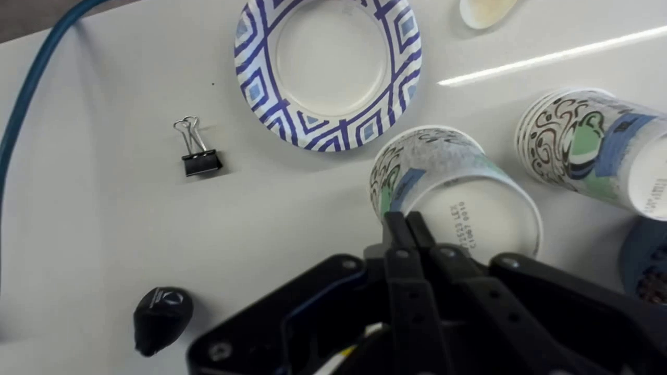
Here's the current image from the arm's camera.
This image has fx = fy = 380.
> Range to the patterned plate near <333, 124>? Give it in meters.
Approximately 0.346 meters.
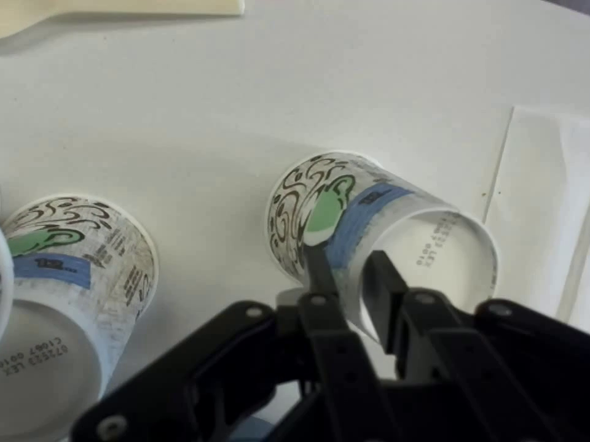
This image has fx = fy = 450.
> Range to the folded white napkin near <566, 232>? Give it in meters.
Approximately 0.326 meters.
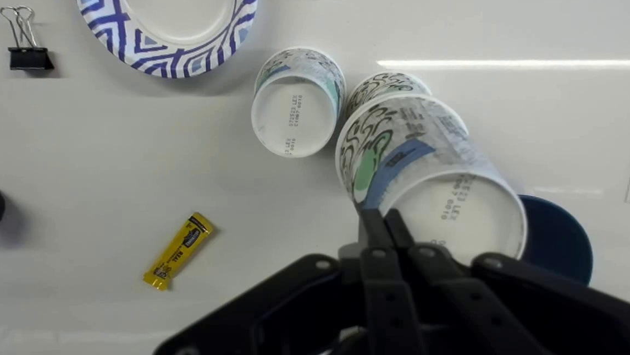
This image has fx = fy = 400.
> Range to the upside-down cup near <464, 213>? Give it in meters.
Approximately 0.177 meters.
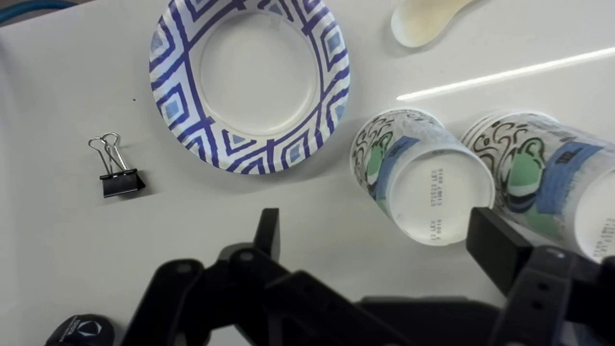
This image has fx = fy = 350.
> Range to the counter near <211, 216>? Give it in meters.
Approximately 0.333 meters.
